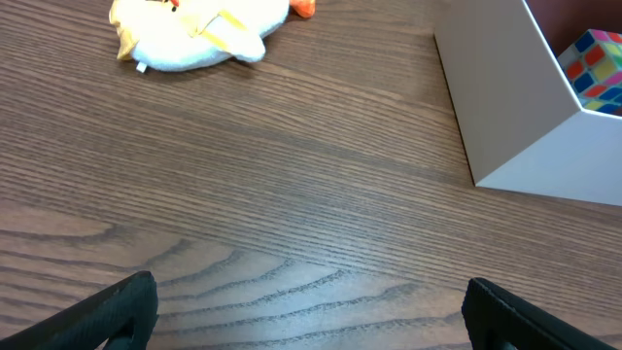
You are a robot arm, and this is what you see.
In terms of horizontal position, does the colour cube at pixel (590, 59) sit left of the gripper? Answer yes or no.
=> no
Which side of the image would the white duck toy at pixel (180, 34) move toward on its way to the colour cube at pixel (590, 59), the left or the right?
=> right
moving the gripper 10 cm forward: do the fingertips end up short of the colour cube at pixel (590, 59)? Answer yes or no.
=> yes
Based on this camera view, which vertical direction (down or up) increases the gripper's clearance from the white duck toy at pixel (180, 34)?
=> down
